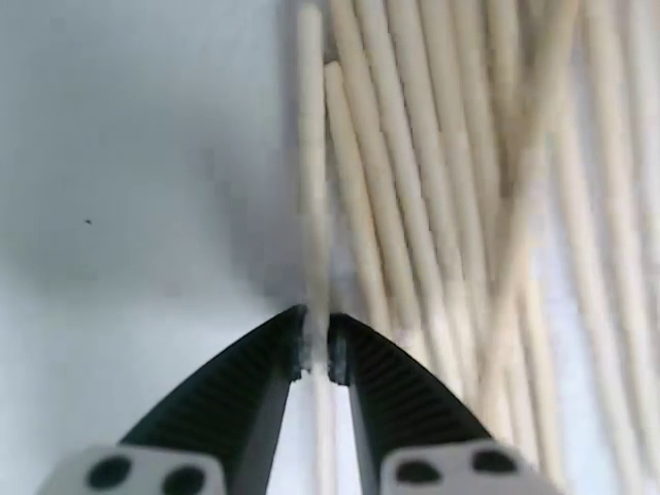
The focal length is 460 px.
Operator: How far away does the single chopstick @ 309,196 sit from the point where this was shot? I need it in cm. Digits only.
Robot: 13.7
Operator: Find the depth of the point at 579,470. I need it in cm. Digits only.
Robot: 16.9
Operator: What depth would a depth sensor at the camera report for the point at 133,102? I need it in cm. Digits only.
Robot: 12.9
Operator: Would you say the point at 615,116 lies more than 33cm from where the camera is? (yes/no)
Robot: No.
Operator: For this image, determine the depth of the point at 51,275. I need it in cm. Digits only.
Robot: 15.1
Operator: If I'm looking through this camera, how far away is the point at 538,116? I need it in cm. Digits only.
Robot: 13.5
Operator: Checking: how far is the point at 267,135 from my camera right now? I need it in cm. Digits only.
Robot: 13.4
